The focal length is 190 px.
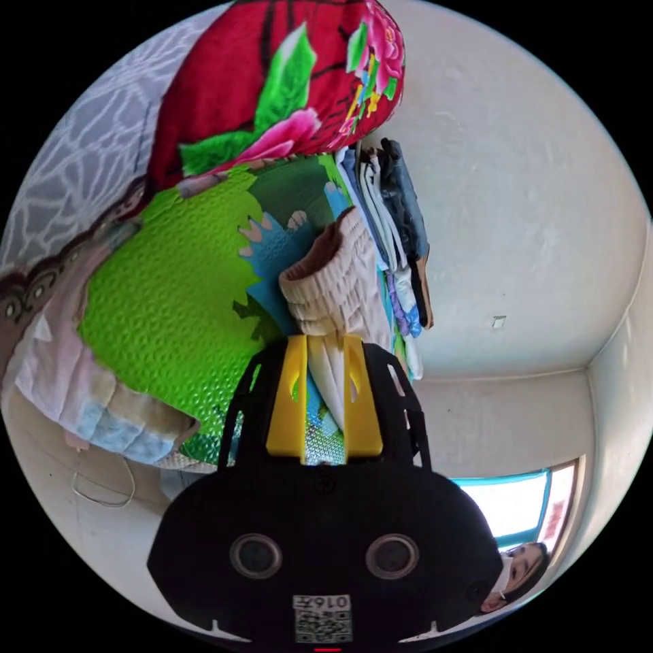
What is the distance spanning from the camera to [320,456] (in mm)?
250

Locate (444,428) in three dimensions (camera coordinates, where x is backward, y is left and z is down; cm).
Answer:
(-171.5, -128.0, 105.3)

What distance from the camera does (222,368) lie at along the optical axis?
5.09 inches

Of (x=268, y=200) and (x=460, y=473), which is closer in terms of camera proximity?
(x=268, y=200)

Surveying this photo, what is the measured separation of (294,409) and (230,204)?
159mm

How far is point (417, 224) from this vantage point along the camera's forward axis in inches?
20.07

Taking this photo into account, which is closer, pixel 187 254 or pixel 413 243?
pixel 187 254

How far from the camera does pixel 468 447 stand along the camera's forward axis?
4.836 ft

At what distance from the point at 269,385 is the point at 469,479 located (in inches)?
96.73

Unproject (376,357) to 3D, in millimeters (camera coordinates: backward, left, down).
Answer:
(-101, -26, 13)

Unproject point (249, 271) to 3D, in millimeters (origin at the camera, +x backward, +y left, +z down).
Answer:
(-150, 66, -52)

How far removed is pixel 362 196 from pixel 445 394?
2235 millimetres

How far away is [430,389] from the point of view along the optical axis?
2045 mm

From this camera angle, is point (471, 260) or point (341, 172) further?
point (471, 260)

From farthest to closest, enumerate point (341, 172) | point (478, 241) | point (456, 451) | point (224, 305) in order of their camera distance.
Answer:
point (456, 451) > point (478, 241) > point (341, 172) > point (224, 305)

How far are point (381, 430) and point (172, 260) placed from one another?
147 mm

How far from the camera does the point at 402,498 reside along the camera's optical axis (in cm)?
4.0

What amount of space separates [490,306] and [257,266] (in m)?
1.49

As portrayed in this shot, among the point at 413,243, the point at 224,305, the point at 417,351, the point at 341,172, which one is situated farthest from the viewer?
the point at 417,351

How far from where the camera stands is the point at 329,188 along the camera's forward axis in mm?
320

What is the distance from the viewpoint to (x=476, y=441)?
57.57 inches

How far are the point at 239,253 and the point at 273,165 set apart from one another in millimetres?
130

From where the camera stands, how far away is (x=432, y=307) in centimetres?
124.0
